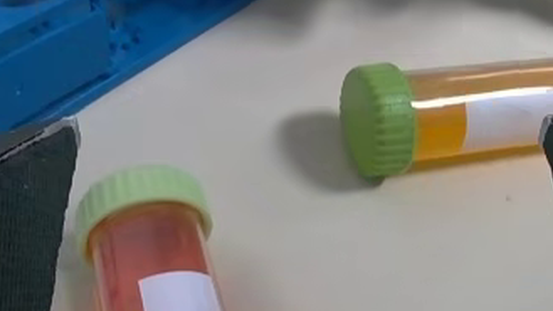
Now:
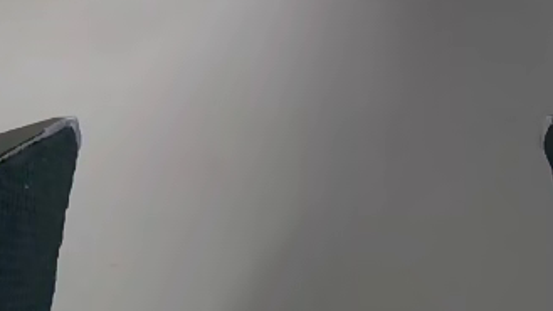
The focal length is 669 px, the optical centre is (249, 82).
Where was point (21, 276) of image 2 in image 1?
on the gripper
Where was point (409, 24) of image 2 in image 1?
out of view
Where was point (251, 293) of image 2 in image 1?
out of view
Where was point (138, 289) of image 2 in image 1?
out of view
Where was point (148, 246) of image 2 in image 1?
out of view
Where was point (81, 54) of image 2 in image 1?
out of view
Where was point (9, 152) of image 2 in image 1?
on the gripper
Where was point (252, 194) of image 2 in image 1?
out of view
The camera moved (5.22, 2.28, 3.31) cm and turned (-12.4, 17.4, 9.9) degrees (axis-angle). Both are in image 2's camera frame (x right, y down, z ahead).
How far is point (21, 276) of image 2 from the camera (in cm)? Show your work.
Match in image 1: it moves with the camera, so can't triangulate
Estimated depth ≈ 7.7 cm
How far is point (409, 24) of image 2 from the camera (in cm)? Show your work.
Match in image 1: out of view, so can't triangulate
Estimated depth ≈ 19.2 cm
